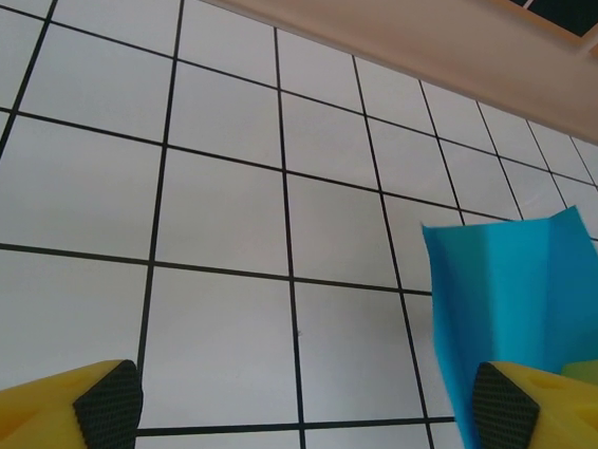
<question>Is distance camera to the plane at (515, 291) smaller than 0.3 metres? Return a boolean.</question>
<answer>True</answer>
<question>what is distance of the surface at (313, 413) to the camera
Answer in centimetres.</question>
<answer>26.6 centimetres or so.</answer>
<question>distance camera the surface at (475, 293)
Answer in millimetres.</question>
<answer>Somewhere near 208 millimetres.</answer>
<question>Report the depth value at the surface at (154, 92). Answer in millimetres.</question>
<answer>Around 343 millimetres.</answer>
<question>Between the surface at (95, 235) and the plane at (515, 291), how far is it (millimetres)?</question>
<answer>Close to 246 millimetres.</answer>
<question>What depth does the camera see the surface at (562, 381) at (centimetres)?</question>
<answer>7.7 centimetres.</answer>
